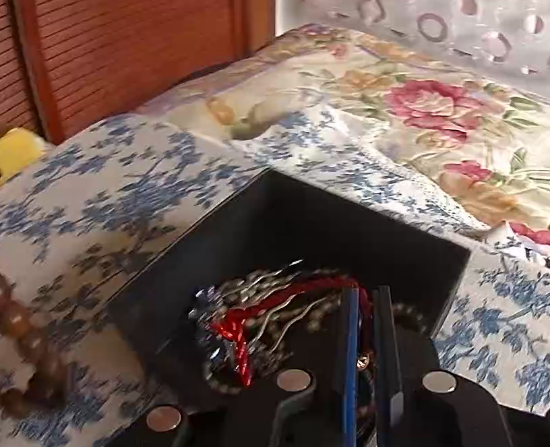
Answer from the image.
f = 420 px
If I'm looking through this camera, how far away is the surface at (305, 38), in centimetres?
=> 125.0
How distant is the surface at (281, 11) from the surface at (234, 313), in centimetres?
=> 230.6
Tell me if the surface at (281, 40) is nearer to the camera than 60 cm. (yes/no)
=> no
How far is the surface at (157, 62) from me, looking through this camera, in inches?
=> 41.2
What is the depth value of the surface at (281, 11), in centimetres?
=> 215.9
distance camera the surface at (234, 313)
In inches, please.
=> 8.8
